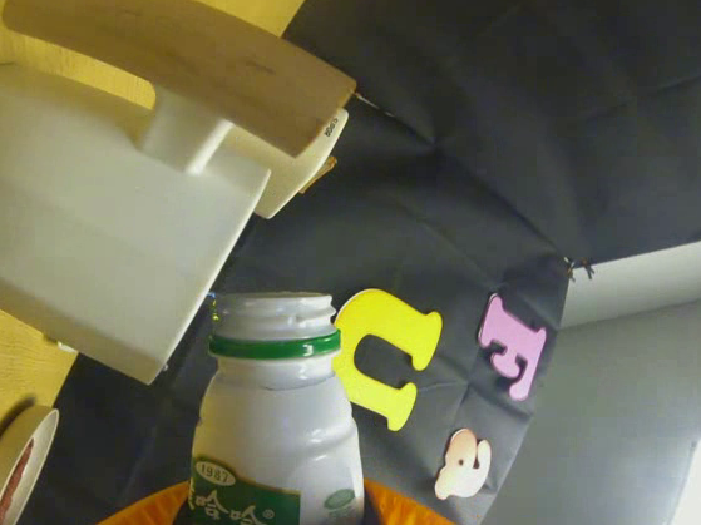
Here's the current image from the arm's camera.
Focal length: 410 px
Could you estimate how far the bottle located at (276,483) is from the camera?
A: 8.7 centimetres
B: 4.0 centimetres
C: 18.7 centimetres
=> A: 8.7 centimetres
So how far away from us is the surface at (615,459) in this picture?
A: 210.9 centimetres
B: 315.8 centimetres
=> A: 210.9 centimetres
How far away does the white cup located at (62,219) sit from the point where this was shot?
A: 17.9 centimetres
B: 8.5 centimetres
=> B: 8.5 centimetres
